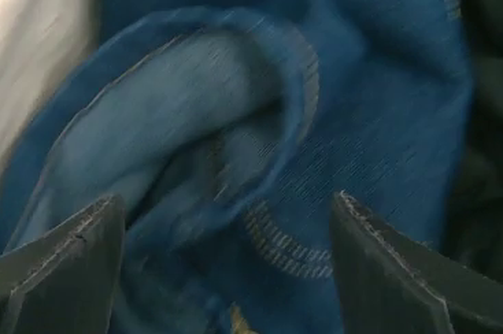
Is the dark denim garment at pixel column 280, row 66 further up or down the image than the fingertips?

up

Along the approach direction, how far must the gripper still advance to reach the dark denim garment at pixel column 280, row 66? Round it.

1 in

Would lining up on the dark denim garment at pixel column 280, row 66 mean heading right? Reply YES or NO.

YES

